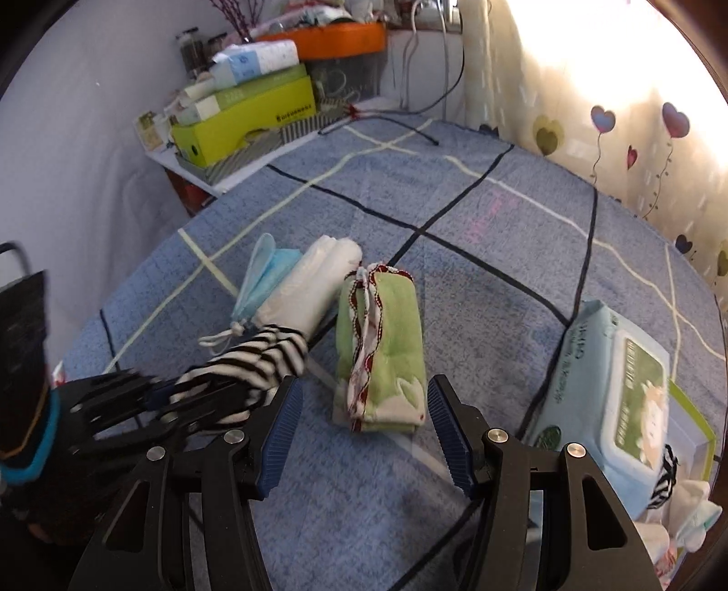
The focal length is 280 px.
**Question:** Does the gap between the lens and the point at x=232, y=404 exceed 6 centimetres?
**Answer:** Yes.

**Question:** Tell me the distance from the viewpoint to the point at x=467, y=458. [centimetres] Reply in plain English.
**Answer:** It's roughly 6.9 centimetres from the lens.

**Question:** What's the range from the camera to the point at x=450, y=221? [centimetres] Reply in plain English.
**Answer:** Close to 26.7 centimetres.

